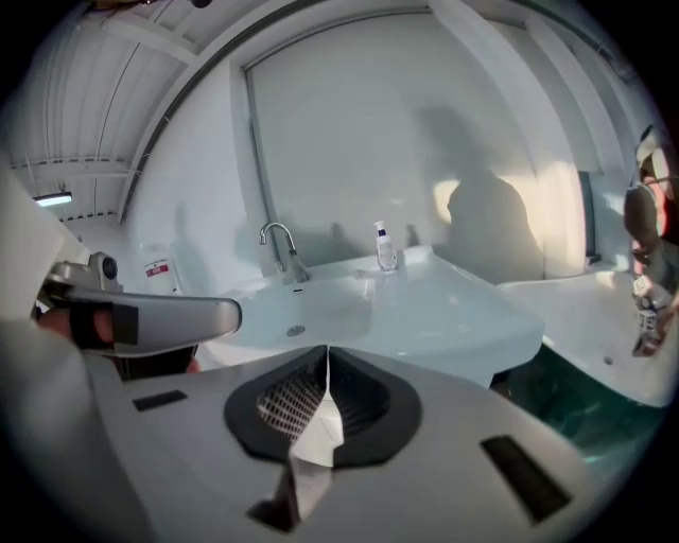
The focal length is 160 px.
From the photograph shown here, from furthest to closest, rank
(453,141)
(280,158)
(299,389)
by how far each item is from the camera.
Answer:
(280,158) → (453,141) → (299,389)

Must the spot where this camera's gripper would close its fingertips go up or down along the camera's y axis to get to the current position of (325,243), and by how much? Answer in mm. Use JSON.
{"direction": "up", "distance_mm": 191}

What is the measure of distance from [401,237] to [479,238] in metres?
0.369

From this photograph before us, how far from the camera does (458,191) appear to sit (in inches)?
22.08

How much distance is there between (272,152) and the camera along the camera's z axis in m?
0.730

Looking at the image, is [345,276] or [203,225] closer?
[345,276]

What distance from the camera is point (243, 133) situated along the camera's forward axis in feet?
2.232

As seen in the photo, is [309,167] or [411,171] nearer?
[411,171]

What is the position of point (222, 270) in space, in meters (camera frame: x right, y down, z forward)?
(-0.673, -0.004, 0.833)

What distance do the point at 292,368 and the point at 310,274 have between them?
551 millimetres

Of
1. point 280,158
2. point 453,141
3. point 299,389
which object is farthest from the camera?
point 280,158

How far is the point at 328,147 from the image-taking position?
0.660 metres

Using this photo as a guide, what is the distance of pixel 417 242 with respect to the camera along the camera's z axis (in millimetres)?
661

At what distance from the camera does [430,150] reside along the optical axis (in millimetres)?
550

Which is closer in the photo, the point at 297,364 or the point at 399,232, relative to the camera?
the point at 297,364

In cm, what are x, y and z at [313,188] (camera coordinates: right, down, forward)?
(-11.1, -40.6, 72.4)

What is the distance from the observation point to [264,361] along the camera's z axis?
0.261ft

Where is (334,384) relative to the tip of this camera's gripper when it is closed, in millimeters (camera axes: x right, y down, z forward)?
(6, 23, -12)

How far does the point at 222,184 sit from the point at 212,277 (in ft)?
1.870

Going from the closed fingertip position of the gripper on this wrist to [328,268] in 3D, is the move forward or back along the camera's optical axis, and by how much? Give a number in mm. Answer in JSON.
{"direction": "forward", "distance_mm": 506}

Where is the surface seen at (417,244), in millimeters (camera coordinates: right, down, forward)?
(360, -121, 663)

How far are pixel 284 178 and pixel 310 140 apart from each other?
236mm

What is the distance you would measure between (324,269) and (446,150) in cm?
76.3

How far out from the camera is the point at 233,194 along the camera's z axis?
696mm

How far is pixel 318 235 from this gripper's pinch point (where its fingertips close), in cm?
70.7

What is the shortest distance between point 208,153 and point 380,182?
1.037 meters

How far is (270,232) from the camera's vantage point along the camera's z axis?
0.814 meters
